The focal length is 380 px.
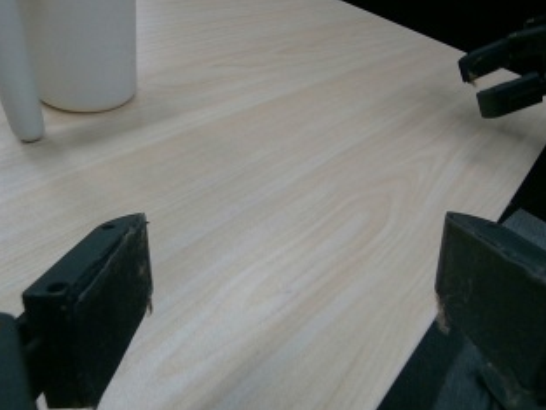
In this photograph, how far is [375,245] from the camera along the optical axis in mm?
216

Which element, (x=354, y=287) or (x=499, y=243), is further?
(x=354, y=287)

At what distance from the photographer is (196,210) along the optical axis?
8.11 inches

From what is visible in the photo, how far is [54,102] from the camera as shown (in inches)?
9.50

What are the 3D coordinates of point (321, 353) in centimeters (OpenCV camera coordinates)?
(2.1, 6.3, 16.1)

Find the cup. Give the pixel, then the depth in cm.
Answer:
[84, 49], 22.1 cm

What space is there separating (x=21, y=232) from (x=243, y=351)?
0.383 feet

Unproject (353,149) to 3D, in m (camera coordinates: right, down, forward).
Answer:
(0.060, -0.042, 0.287)

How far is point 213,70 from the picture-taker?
0.34 m

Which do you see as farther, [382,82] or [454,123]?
[382,82]

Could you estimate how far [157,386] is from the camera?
0.14 m

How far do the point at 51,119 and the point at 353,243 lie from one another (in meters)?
0.20

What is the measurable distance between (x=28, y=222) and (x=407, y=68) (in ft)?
1.34

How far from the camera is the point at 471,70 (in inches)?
13.58

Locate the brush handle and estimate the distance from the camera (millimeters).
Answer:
(9, 67), 184 millimeters

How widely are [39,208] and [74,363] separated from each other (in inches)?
5.87

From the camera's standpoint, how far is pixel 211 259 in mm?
185

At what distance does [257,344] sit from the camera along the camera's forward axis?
158 millimetres

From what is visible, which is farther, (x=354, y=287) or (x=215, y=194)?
(x=215, y=194)
